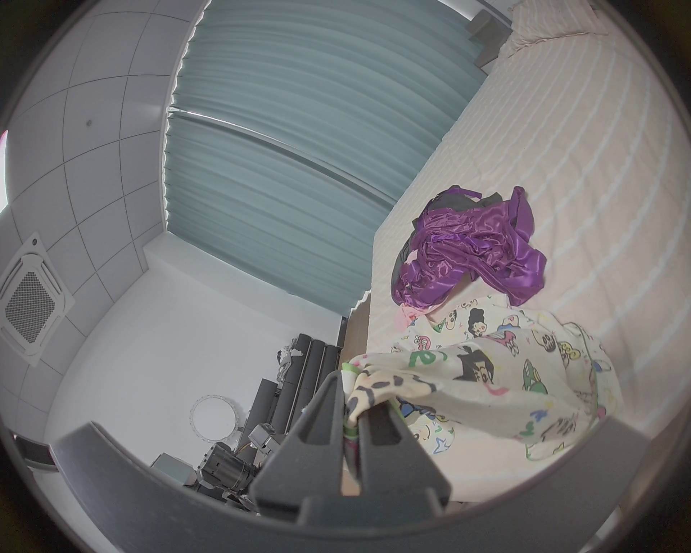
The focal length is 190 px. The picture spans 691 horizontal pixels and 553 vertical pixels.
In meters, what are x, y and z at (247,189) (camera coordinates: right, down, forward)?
(-0.937, -0.839, 1.561)

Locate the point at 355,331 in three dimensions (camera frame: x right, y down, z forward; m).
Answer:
(0.125, 0.623, 2.105)

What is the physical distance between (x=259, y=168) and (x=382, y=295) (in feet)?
4.987

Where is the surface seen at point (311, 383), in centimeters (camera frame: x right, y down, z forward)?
(-33.9, 109.2, 173.1)

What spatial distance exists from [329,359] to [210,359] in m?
1.349

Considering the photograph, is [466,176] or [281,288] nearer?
[466,176]

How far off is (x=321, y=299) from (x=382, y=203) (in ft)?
4.636

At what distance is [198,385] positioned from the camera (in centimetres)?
144.3

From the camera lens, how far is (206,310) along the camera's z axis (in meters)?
1.944

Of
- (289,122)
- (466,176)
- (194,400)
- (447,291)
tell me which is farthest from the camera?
(194,400)

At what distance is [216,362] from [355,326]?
1657mm

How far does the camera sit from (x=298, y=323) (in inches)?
84.74

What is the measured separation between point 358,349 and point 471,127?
1924 millimetres

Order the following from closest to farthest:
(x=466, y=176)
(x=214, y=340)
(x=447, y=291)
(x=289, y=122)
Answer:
(x=447, y=291), (x=466, y=176), (x=289, y=122), (x=214, y=340)

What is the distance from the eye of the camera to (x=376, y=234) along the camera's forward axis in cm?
144.1

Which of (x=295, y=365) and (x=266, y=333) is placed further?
(x=266, y=333)

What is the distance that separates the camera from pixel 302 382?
1.699m

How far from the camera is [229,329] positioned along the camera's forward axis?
6.493 feet

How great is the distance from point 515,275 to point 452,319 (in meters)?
0.162

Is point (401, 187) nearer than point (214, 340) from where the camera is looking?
Yes

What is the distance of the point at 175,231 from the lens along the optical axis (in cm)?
197.5

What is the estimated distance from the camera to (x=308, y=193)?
60.96 inches

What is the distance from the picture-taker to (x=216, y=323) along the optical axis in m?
1.932
